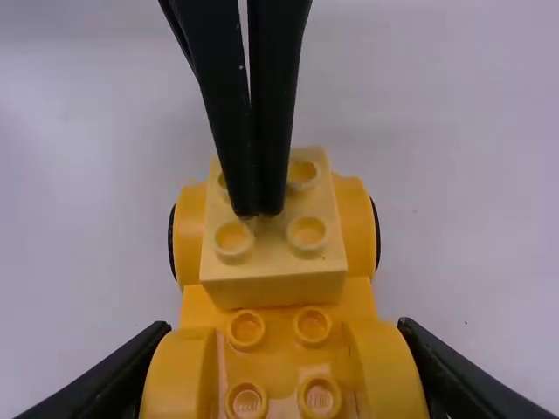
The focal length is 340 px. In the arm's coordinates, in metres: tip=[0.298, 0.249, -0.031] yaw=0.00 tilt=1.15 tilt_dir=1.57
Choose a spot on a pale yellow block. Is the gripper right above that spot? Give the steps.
Pale yellow block: at (273, 290)
Going straight down, the gripper lands at: (283, 339)
Gap right in the image ≈ -0.002 m
Gap up in the image ≈ 0.004 m
Image right, in the arm's axes = (cos(yaw), sin(yaw)) = (cos(0.00), sin(0.00)) = (1.000, 0.000)
Image up, in the arm's axes = (-sin(yaw), cos(yaw)) = (0.000, 1.000)
Move = gap right × image right + gap up × image up = -0.002 × (1.000, 0.000) + 0.004 × (0.000, 1.000) = (-0.002, 0.004) m
Goal = tip + move = (0.298, 0.249) + (-0.002, 0.004) = (0.296, 0.253) m
Length of the move = √((-0.002)² + 0.004²) = 0.004 m
Lined up (within 0.02 m)? 0.004 < 0.02, so yes
